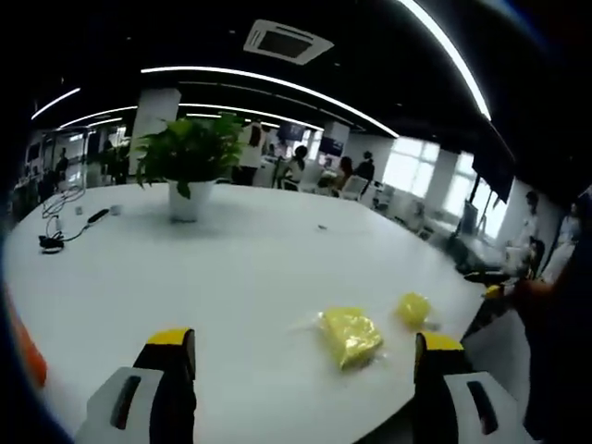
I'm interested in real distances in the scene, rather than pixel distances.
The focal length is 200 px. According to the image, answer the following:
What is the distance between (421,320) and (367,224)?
2.244ft

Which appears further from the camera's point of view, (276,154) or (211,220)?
(276,154)

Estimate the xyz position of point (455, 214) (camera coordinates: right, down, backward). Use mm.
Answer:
(3334, -575, -3408)

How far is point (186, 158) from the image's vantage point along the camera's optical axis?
401 mm

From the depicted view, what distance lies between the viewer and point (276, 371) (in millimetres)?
211

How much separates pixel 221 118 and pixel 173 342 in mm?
539

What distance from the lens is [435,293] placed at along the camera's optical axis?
0.49m

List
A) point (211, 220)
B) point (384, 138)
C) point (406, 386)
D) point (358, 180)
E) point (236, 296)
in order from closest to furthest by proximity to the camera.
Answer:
1. point (406, 386)
2. point (236, 296)
3. point (211, 220)
4. point (358, 180)
5. point (384, 138)

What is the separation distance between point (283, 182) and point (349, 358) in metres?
2.76

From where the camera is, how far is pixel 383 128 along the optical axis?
13.738 ft

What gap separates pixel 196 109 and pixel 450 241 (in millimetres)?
6527

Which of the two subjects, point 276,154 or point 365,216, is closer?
point 365,216

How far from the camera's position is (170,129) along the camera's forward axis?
33.6 centimetres

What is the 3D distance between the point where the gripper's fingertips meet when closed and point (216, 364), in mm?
168

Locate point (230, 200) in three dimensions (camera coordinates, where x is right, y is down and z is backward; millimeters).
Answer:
(-313, -165, -764)

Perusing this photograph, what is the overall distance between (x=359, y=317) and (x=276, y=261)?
0.24 metres

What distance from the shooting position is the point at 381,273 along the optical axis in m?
0.53

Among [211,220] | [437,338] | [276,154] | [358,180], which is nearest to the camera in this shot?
[437,338]

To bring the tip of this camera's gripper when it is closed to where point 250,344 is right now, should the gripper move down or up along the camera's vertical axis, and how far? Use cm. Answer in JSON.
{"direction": "down", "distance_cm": 9.5}

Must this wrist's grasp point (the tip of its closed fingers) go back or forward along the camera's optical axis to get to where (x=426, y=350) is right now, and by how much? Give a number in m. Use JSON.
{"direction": "back", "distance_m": 0.054}

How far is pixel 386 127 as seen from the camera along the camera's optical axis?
414.3 cm

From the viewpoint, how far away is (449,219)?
3541mm

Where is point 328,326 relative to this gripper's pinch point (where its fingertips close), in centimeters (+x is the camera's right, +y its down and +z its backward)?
(3.5, 7.3, -13.8)

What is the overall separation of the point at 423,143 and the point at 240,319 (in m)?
5.51

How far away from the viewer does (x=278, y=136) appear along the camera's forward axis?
305.2cm

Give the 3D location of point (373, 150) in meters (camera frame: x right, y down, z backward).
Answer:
(2.047, -2.726, -5.273)

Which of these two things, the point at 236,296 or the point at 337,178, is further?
the point at 337,178
